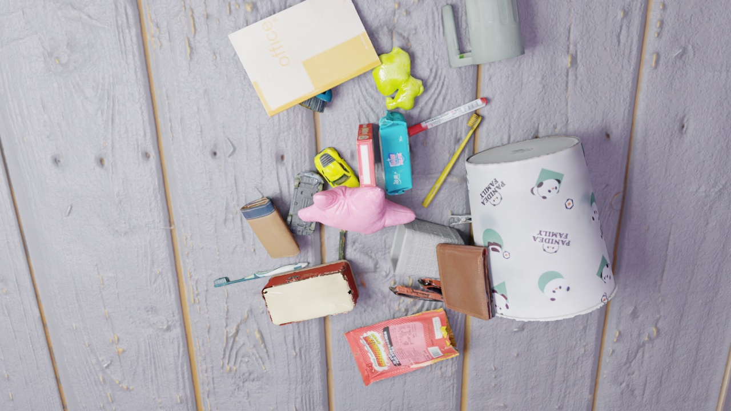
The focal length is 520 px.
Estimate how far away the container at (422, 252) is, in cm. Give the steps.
Edges: (392, 244), (464, 244)
Actual size ~ 13.2 cm
Size in pixels = 464 - 392 = 72 px
Distance = focal length * actual size / size in pixels = 520 * 13.2 / 72 = 95.3 cm
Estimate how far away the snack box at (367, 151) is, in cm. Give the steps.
Edges: (364, 123), (368, 186)
Actual size ~ 10.4 cm
Size in pixels = sqrt((368 - 364)**2 + (186 - 123)**2) = 63 px
Distance = focal length * actual size / size in pixels = 520 * 10.4 / 63 = 85.8 cm
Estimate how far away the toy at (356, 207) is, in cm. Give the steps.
Edges: (298, 213), (414, 213)
Actual size ~ 19.8 cm
Size in pixels = 414 - 298 = 116 px
Distance = focal length * actual size / size in pixels = 520 * 19.8 / 116 = 88.8 cm
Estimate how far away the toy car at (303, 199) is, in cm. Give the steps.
Edges: (310, 171), (298, 235)
Actual size ~ 11.8 cm
Size in pixels = sqrt((310 - 298)**2 + (235 - 171)**2) = 65 px
Distance = focal length * actual size / size in pixels = 520 * 11.8 / 65 = 94.4 cm
